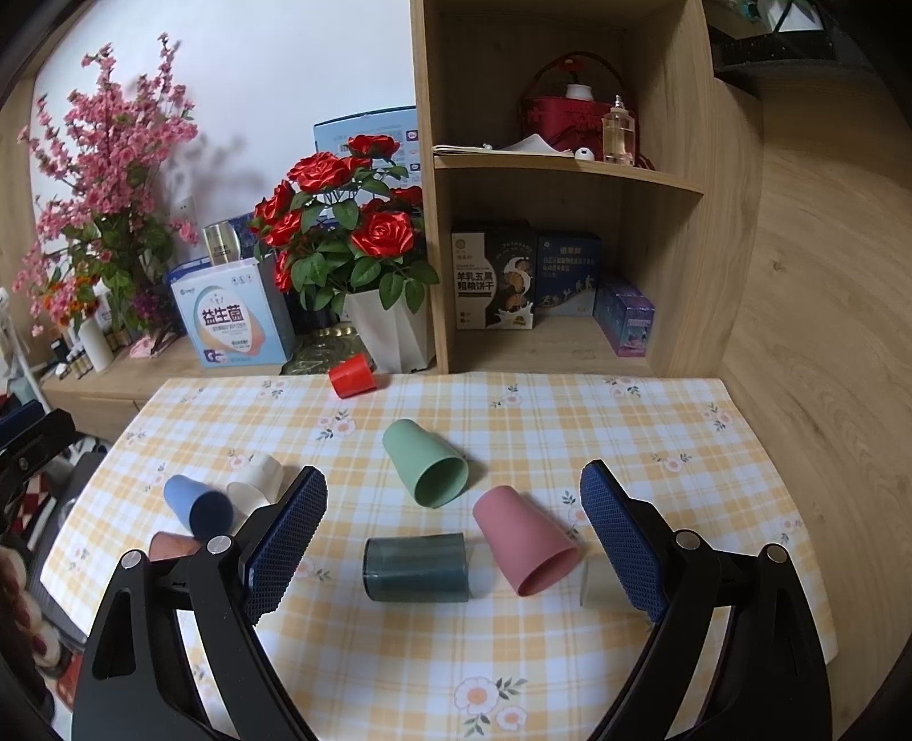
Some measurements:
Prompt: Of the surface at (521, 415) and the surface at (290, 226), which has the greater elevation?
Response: surface at (290, 226)

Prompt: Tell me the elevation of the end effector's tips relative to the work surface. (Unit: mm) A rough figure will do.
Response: 242

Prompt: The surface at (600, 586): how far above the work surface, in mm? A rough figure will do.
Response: 50

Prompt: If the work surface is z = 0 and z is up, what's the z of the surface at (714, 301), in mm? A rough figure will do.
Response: 159

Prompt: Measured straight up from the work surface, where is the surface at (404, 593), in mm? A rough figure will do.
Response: 41

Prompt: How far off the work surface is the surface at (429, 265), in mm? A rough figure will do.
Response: 200

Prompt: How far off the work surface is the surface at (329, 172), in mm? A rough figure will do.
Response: 349

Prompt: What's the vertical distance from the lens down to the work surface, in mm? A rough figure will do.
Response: 347

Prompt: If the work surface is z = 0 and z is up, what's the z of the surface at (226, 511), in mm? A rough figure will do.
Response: 23

